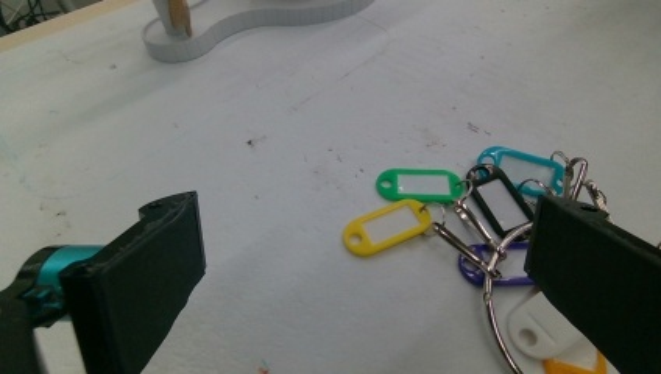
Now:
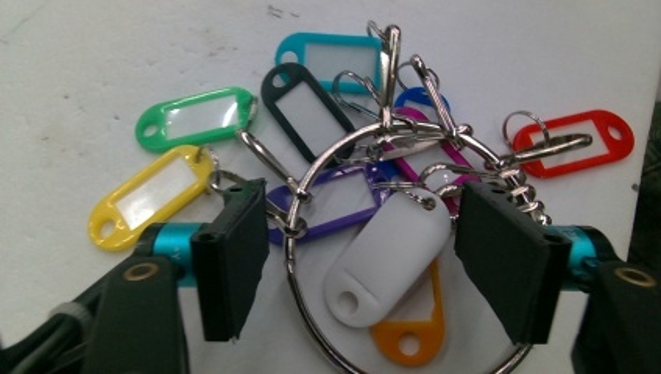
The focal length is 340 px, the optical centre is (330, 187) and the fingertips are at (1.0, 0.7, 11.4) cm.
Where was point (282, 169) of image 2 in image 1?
[483, 232]
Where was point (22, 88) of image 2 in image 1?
[303, 138]
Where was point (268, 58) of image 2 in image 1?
[469, 157]
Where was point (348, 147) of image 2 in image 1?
[532, 229]
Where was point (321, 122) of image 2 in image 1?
[510, 208]
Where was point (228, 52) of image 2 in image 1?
[439, 146]
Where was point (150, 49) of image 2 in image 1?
[386, 132]
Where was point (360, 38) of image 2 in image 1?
[544, 159]
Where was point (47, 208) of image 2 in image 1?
[314, 215]
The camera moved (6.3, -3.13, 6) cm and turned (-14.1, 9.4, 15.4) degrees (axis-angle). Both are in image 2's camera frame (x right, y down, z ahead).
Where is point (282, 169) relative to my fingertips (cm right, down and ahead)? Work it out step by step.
Same point in image 1: (483, 232)
Lens distortion: small
With the camera's turn undone = (483, 232) rotated by (14.1, -9.4, -15.4) degrees = (417, 115)
Shift in x = 417 - 282 = 135 px
Pixels from centre = 417 - 330 = 87 px
Depth = (focal length × move right - pixels from centre × move ahead) / shift = (340 × 6.3 - 87 × 6) / 135 = (2142 - 522) / 135 = 1620 / 135 = 12.0 cm
Right of the camera = (x - centre x) × depth / focal length = (282 - 330) × 12.0 / 340 = -1.7 cm
Down from the camera = (y - centre y) × depth / focal length = (169 - 187) × 12.0 / 340 = -0.6 cm
From the fingertips = (right, down, depth) - fingertips = (-1.7, -0.6, 12.0) - (1.0, 0.7, 11.4) = (-2.7, -1.3, 0.6) cm
Between the fingers? maybe
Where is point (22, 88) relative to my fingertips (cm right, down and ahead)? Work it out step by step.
Same point in image 1: (303, 138)
Lens distortion: small
With the camera's turn undone = (303, 138) rotated by (14.1, -9.4, -15.4) degrees = (217, 64)
Shift in x = 217 - 22 = 195 px
Pixels from centre = 217 - 330 = -113 px
Depth = (focal length × move right - pixels from centre × move ahead) / shift = (340 × 6.3 - (-113) × 6) / 195 = (2142 - (-678)) / 195 = 2820 / 195 = 14.5 cm
Right of the camera ≈ -13.3 cm
Down from the camera ≈ -4.3 cm
From the fingertips = (right, down, depth) - fingertips = (-13.3, -4.3, 14.5) - (1.0, 0.7, 11.4) = (-14.3, -5.0, 3.1) cm
Between the fingers? no
